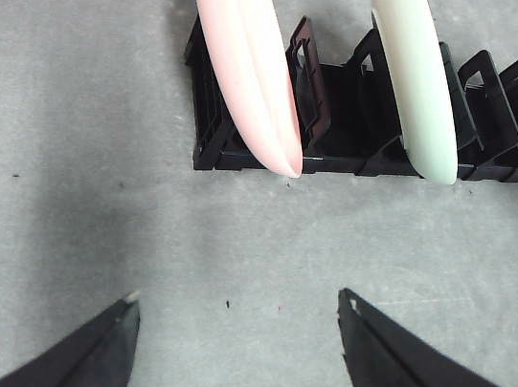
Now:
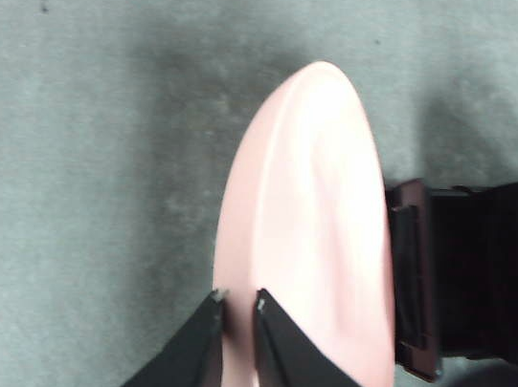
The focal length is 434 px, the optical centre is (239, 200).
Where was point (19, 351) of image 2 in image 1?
[20, 139]
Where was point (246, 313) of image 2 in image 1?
moved
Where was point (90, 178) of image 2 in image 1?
[75, 33]
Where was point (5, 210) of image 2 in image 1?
[9, 45]
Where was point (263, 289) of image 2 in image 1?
moved
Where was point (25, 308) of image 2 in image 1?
[24, 110]
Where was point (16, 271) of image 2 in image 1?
[18, 85]
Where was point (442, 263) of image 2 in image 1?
[331, 108]
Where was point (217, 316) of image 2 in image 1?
on the gripper
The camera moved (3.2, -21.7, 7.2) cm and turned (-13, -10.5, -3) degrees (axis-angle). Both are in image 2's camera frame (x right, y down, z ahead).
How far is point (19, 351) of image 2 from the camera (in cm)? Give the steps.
Match in image 1: (20, 139)
Lens distortion: small
With the camera's turn undone = (20, 139) rotated by (13, 10.5, 3) degrees = (109, 32)
Parallax in y = 32 - 351 = -319 px
Pixels from centre = 32 - 200 = -168 px
Depth = (focal length * move down - pixels from centre * move ahead) / parallax = (434 * (-21.7) - (-168) * 7.2) / (-319) = (-9417.8 - (-1209.6)) / (-319) = -8208.2 / (-319) = 25.7 cm
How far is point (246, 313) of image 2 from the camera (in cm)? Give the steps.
Match in image 1: it moved, so can't triangulate
Depth by eye ≈ 11.0 cm
